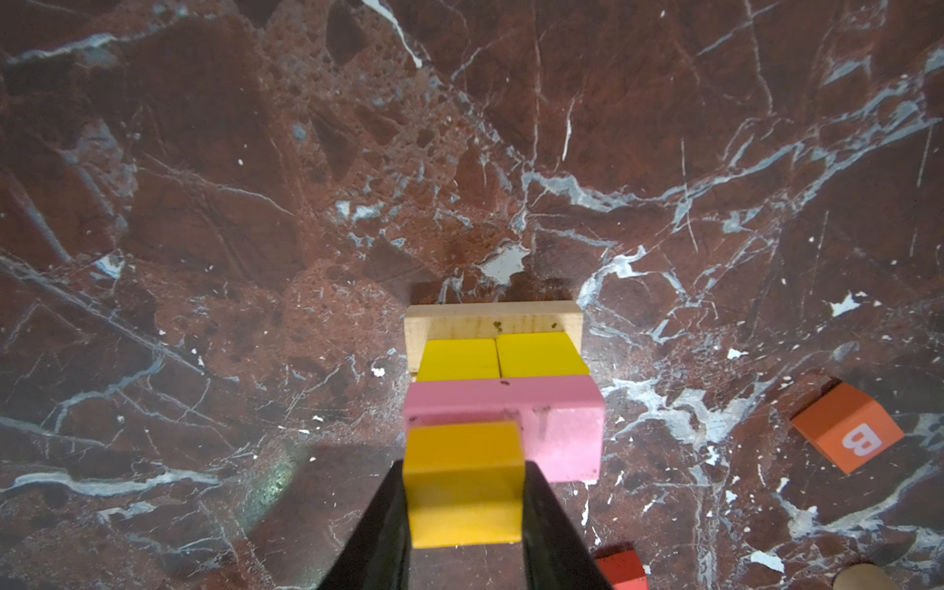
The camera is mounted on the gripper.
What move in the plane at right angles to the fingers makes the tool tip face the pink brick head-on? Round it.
right: 3 cm, up: 1 cm
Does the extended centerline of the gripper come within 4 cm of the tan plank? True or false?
true
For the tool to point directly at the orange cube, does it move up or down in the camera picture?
up
